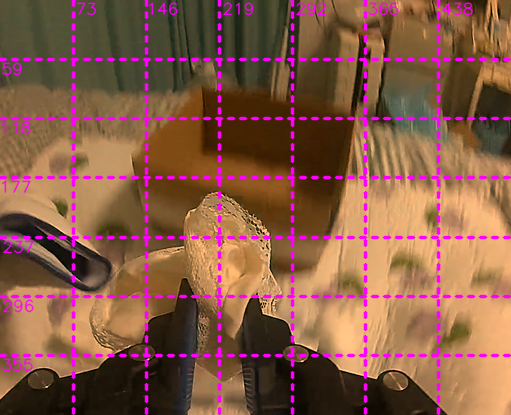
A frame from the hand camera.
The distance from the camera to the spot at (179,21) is 2029 millimetres.
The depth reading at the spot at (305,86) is 2215 millimetres.
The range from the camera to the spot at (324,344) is 278 millimetres.
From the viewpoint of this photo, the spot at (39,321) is 296 millimetres away.
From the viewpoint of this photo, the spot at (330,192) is 463 millimetres away.
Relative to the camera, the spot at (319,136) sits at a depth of 447 millimetres.
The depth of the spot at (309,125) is 440 millimetres.
